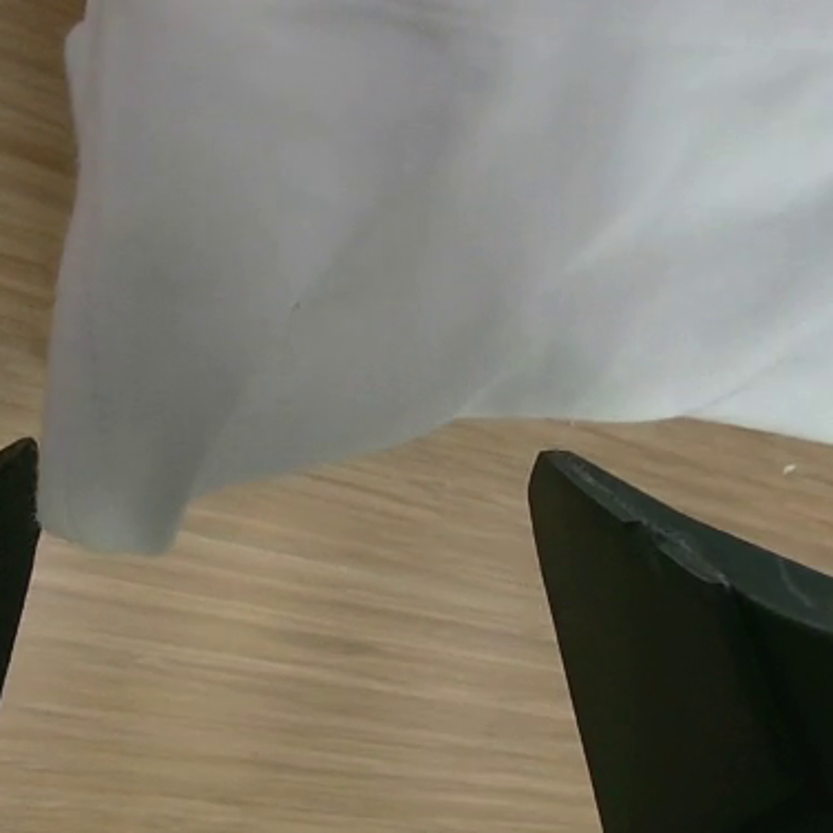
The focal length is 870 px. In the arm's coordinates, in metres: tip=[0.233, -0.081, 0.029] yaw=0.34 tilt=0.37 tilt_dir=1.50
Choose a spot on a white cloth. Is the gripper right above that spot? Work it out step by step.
White cloth: pixel (496, 120)
Spot straight below the gripper: (281, 409)
Gap right in the image: about 0.036 m
Gap up in the image: about 0.053 m
Image right, in the arm's axes = (cos(yaw), sin(yaw)) = (cos(0.34), sin(0.34)) = (0.943, 0.333)
Image up, in the arm's axes = (-sin(yaw), cos(yaw)) = (-0.333, 0.943)
Move = gap right * image right + gap up * image up = 0.036 * (0.943, 0.333) + 0.053 * (-0.333, 0.943) = (0.016, 0.062) m
Target = tip + move = (0.233, -0.081) + (0.016, 0.062) = (0.249, -0.019) m
Distance to move = sqrt(0.016^2 + 0.062^2) = 0.064 m
Lined up (within 0.02 m)? 0.064 >= 0.02, so no
